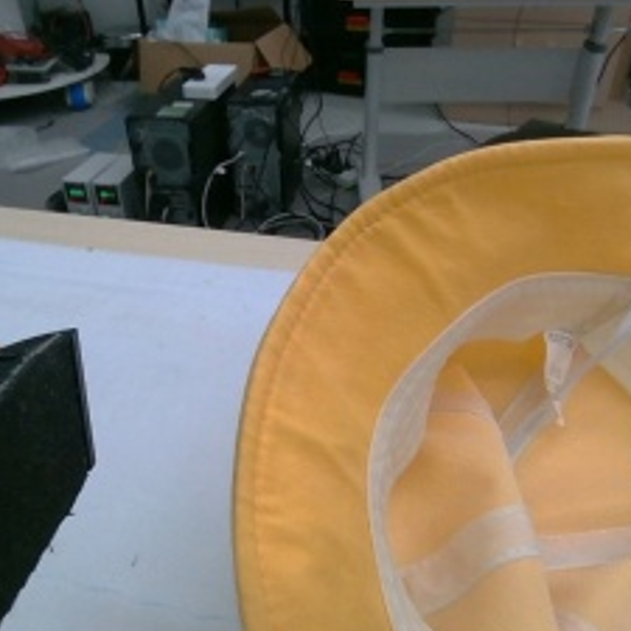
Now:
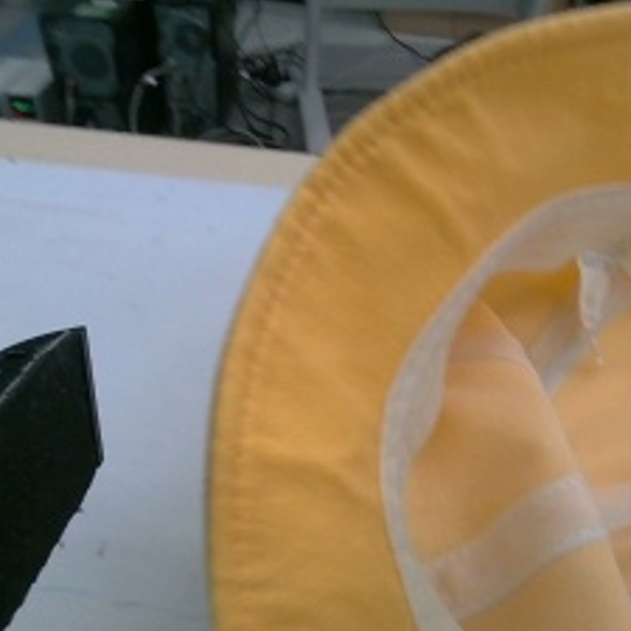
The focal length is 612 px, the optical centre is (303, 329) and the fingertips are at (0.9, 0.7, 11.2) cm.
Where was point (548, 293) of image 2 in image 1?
[519, 367]
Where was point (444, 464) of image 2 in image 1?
[416, 491]
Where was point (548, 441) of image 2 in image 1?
[501, 475]
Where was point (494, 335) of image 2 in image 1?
[468, 394]
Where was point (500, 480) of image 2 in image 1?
[460, 505]
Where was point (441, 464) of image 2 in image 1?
[414, 491]
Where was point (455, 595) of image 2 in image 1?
[418, 598]
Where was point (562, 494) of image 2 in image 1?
[507, 517]
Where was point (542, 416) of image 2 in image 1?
[498, 455]
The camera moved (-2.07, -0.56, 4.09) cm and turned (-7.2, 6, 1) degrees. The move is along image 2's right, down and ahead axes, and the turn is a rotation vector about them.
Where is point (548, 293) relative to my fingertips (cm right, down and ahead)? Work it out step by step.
Match in image 1: (519, 367)
Lens distortion: small
Corrected for the turn = (519, 367) rotated by (7.2, -6, -1) degrees = (449, 287)
Disparity in x = 449 - 548 = -99 px
Pixels from centre = 449 - 303 = 146 px
Depth = (focal length * move right - pixels from centre * move ahead) / disparity = (612 * (-2.07) - 146 * 4.09) / (-99) = (-1266.84 - 597.14) / (-99) = -1863.98 / (-99) = 18.8 cm
Right of the camera = (x - centre x) * depth / focal length = (548 - 303) * 18.8 / 612 = 7.5 cm
Down from the camera = (y - centre y) * depth / focal length = (293 - 329) * 18.8 / 612 = -1.1 cm
From the fingertips = (right, down, depth) - fingertips = (7.5, -1.1, 18.8) - (0.9, 0.7, 11.2) = (6.6, -1.8, 7.6) cm
Between the fingers? no
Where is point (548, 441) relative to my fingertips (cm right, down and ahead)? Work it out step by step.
Match in image 1: (501, 475)
Lens distortion: small
Corrected for the turn = (501, 475) rotated by (7.2, -6, -1) degrees = (431, 390)
Disparity in x = 431 - 548 = -117 px
Pixels from centre = 431 - 303 = 128 px
Depth = (focal length * move right - pixels from centre * move ahead) / disparity = (612 * (-2.07) - 128 * 4.09) / (-117) = (-1266.84 - 523.52) / (-117) = -1790.36 / (-117) = 15.3 cm
Right of the camera = (x - centre x) * depth / focal length = (548 - 303) * 15.3 / 612 = 6.1 cm
Down from the camera = (y - centre y) * depth / focal length = (441 - 329) * 15.3 / 612 = 2.8 cm
From the fingertips = (right, down, depth) - fingertips = (6.1, 2.8, 15.3) - (0.9, 0.7, 11.2) = (5.2, 2.1, 4.1) cm
Between the fingers? no
